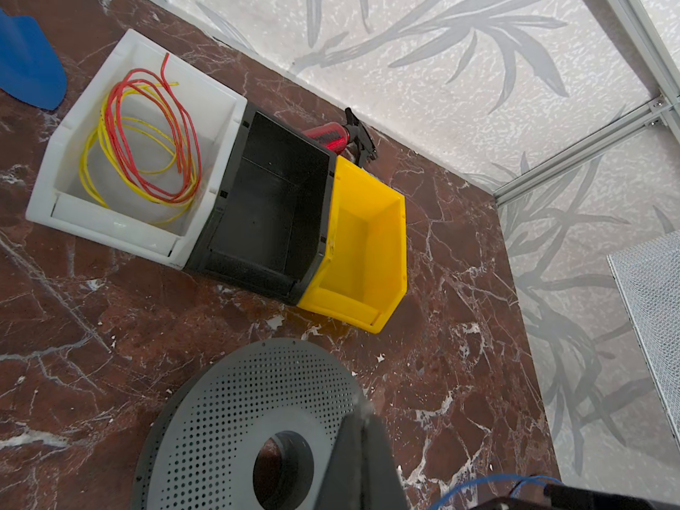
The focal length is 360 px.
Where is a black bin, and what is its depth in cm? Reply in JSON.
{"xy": [259, 248], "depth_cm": 42.8}
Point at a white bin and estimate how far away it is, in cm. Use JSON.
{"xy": [60, 208], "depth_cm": 28.7}
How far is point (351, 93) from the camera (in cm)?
66.3
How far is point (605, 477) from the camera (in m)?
0.646
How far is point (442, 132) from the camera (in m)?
0.763
